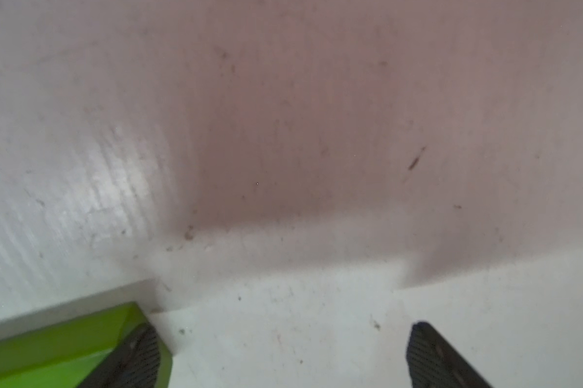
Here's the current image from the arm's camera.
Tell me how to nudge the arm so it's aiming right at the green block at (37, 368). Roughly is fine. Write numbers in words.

Left three inches, down zero inches.

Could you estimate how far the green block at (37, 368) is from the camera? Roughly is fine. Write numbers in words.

Four inches.

